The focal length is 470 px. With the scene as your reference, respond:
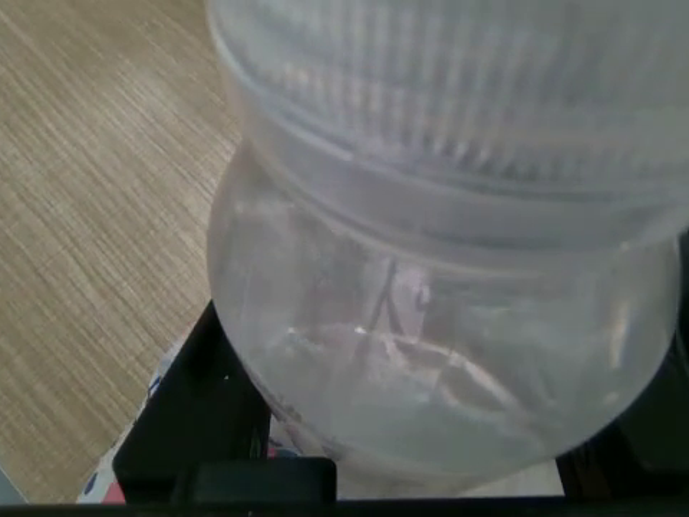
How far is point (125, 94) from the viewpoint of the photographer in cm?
21.7

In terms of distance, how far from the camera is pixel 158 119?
215 mm

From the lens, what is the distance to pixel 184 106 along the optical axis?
216 mm

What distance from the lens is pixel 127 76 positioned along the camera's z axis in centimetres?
22.0

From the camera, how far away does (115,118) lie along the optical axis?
21.5 centimetres

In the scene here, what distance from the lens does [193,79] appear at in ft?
0.720

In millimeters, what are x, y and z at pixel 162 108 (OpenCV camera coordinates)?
(-83, -69, 216)

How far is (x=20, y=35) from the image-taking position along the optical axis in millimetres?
227

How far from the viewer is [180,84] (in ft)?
0.718

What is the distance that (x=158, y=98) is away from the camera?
0.712 feet

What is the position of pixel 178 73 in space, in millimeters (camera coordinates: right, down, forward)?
(-77, -86, 220)

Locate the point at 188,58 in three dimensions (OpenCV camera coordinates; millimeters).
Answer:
(-74, -95, 223)
